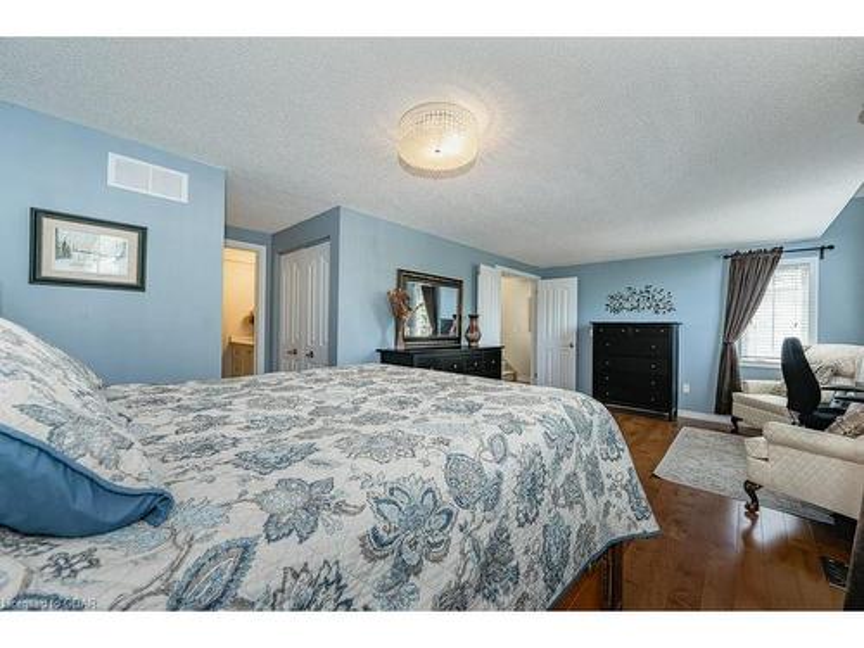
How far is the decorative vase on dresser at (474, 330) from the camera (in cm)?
395.2
